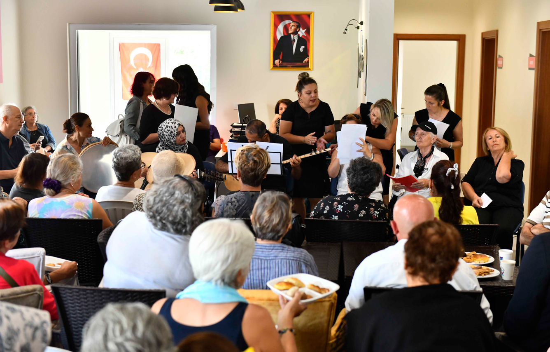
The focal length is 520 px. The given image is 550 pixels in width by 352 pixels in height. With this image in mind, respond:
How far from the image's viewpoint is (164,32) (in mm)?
7129

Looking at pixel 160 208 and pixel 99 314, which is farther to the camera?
pixel 160 208

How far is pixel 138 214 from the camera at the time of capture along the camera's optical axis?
217 centimetres

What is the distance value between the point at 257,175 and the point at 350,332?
1.63 meters

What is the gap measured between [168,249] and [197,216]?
6.9 inches

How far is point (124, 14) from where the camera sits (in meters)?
7.35

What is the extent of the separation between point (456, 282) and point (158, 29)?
610cm

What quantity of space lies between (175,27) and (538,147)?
4794mm

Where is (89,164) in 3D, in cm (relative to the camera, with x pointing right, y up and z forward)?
(-153, 9, 425)

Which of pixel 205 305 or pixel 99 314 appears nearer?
pixel 99 314

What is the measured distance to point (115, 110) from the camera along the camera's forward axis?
24.8ft

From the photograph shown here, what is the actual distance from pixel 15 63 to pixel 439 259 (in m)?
7.23

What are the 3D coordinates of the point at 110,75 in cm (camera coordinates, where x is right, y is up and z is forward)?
(-240, 146, 750)

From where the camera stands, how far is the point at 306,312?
5.65 ft

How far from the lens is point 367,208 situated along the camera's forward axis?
3064 mm

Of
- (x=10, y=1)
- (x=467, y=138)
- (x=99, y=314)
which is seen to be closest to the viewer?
(x=99, y=314)

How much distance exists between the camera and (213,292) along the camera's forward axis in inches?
57.9

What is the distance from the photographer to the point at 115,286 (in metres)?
2.02

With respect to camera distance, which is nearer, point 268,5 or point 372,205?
point 372,205

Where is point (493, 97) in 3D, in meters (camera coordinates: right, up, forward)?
(3.02, 1.09, 7.12)

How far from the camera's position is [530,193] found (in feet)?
18.9

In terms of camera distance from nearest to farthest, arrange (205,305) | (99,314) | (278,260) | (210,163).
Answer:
(99,314) < (205,305) < (278,260) < (210,163)

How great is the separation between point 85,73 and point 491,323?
670 centimetres
